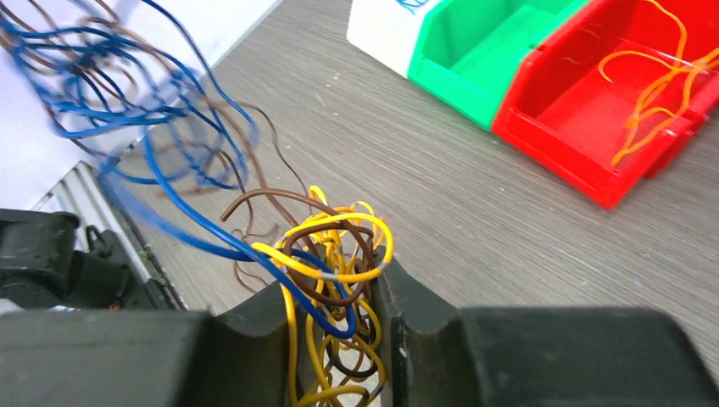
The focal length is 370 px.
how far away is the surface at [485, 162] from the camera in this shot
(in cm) roughly 35.6 cm
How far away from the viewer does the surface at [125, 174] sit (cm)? roughly 57.7 cm
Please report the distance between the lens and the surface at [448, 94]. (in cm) roughly 36.7 cm
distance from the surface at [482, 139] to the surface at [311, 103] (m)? roughly 0.233 m
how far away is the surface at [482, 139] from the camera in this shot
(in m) roughly 0.369 m
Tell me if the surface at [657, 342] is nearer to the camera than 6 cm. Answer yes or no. yes
